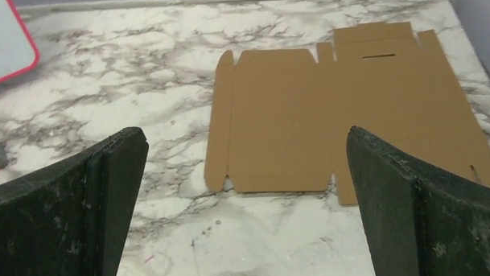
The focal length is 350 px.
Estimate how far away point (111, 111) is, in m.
0.532
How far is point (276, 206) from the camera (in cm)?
41.1
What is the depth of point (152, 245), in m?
0.395
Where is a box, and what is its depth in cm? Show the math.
Location: (379, 85)
Edges: (210, 126), (468, 104)
Size in pixels = sqrt((468 - 210)**2 + (126 - 104)**2) = 259 px
True size ~ 35.2 cm
Distance from the camera = focal length * true size / size in pixels = 350 * 35.2 / 259 = 47.6 cm
